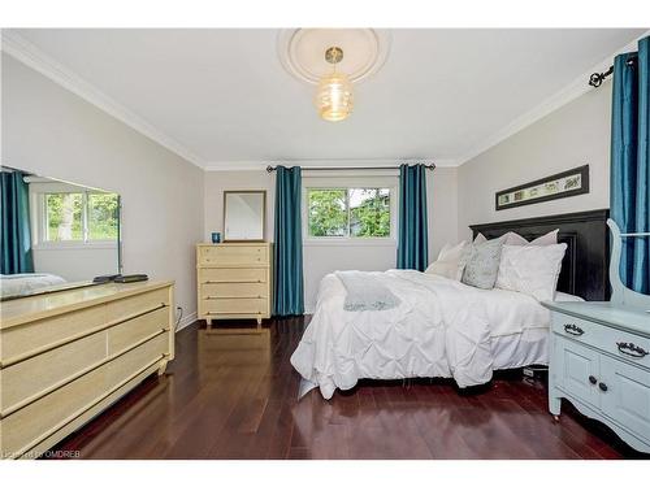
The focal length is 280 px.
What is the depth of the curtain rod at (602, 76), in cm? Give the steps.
Edge pixels: (587, 82), (637, 56)
Actual size ≈ 38.5 cm
Apparent size = √((637 - 587)² + (82 - 56)²) = 56 px
Depth = focal length · actual size / apparent size = 280 · 38.5 / 56 = 192.5 cm
